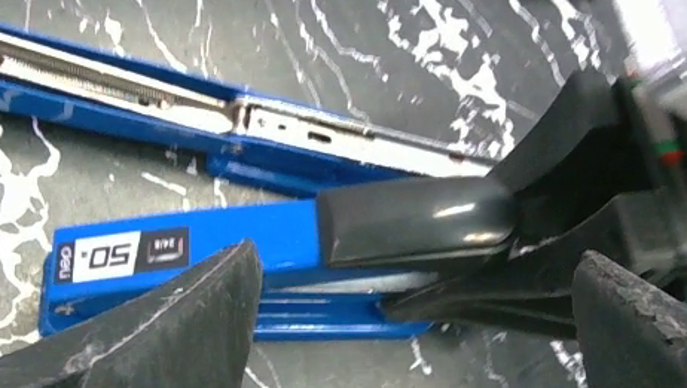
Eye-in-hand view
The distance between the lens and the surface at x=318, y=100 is 29.6 cm.
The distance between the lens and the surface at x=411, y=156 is 27.4 cm.
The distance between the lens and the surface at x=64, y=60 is 23.1 cm.
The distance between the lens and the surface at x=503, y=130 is 33.8 cm.
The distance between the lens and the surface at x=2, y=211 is 23.2 cm.
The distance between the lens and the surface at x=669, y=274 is 17.0 cm.
